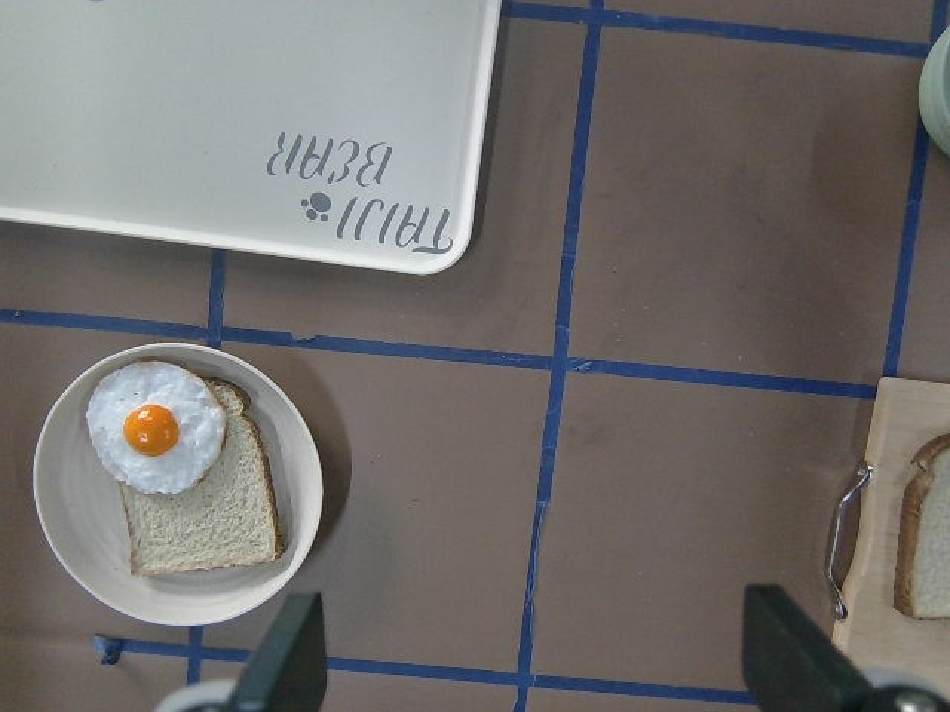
Operator: Tell me whether the jaws would still fall short of the bread at (922, 577) once pushed 600 mm along their axis. (Y/N)
Robot: N
Operator: How far ahead, along the approach direction, is the plate at (77, 496) from the gripper fingers? Report lengths in mm.
Robot: 315 mm
Operator: how much to nudge the hand left or right for the bread at (922, 577)
Report lengths in mm.
Robot: 298 mm right
